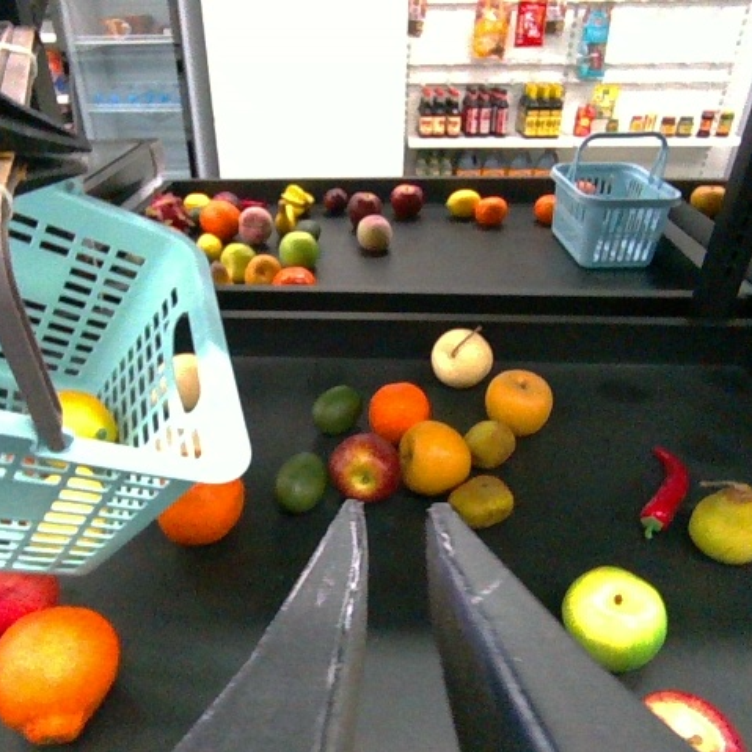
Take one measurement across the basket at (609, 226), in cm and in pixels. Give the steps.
Real size ~ 25.4 cm
Opposite edges: (557, 202), (679, 199)
Size in pixels = sqrt((679 - 557)**2 + (202 - 199)**2) = 122 px
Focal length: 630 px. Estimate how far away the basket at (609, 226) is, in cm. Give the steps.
Distance from the camera = focal length * real size / size in pixels = 630 * 25.4 / 122 = 131.2 cm
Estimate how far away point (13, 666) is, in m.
0.458
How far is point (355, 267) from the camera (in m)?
1.381
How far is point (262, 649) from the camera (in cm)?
6.7
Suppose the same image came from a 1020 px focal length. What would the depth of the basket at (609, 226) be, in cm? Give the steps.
Distance from the camera = focal length * real size / size in pixels = 1020 * 25.4 / 122 = 212.4 cm
